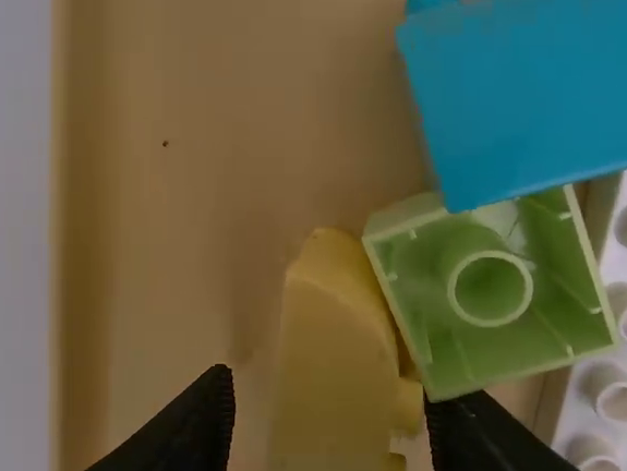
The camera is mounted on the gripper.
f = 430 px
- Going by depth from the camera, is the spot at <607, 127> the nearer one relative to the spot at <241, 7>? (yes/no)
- Yes.
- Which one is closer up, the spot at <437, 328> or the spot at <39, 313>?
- The closer one is the spot at <437, 328>.
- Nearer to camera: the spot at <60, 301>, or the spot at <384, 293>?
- The spot at <384, 293> is closer.
